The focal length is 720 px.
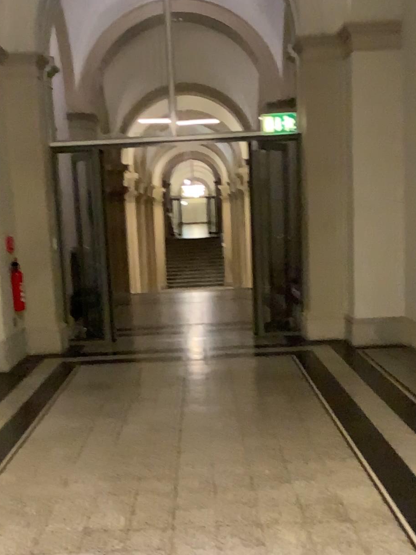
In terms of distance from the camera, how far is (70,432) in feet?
15.1

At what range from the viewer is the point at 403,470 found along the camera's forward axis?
376 cm

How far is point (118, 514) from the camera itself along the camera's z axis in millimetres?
3367

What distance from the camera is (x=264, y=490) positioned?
3.59m

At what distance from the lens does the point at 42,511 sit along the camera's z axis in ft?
11.2

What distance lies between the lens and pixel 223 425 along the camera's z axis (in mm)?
4686

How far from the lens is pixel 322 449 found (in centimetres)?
416
